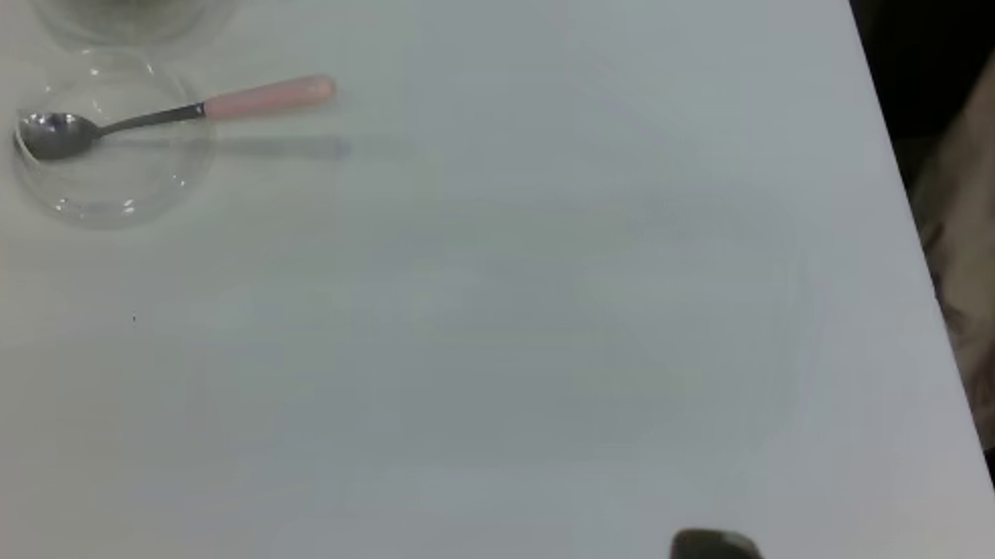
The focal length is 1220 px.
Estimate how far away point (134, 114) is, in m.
0.561
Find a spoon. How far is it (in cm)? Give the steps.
Position in the image: (51, 138)
Opposite edges: (21, 140), (329, 98)
Apparent size = sqrt((329 - 21)**2 + (140 - 98)**2) = 311 px
Physical size ~ 13.8 cm
Depth = focal length * physical size / apparent size = 1220 * 13.8 / 311 = 54.1 cm
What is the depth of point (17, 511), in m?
0.474
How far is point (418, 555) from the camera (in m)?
0.468
